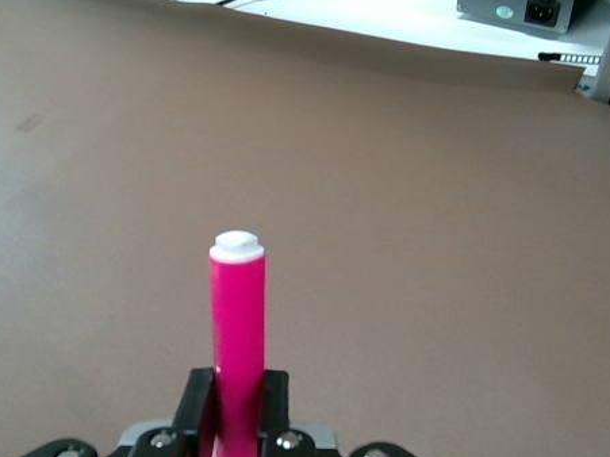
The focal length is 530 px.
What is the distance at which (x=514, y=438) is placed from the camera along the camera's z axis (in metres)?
0.282

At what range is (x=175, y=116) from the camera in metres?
0.528

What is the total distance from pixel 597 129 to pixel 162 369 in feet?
1.225

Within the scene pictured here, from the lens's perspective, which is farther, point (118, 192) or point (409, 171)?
point (118, 192)

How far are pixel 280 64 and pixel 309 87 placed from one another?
6.1 cm

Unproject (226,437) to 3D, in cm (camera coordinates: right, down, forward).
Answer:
(-2.2, 5.9, 14.8)

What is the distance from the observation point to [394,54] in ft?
1.789

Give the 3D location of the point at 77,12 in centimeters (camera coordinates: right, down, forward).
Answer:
(-34.1, -32.4, 75.5)

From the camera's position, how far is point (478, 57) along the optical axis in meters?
0.519

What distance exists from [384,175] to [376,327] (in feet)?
0.465

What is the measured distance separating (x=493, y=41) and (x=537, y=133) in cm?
16.2

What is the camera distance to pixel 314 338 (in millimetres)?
336

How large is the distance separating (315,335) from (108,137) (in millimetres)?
322

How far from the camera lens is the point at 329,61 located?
0.557 metres

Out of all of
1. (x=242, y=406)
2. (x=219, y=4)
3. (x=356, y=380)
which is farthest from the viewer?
(x=219, y=4)

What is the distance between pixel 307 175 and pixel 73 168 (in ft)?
0.768

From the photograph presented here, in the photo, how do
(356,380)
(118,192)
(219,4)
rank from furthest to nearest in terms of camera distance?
(219,4) → (118,192) → (356,380)

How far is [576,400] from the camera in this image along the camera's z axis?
29.1 cm

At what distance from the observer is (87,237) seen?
0.428m

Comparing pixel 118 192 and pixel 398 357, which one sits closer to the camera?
pixel 398 357

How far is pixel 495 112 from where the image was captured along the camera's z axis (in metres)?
0.458

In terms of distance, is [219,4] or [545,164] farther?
[219,4]

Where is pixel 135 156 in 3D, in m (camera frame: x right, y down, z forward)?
(-0.163, -0.069, 0.493)
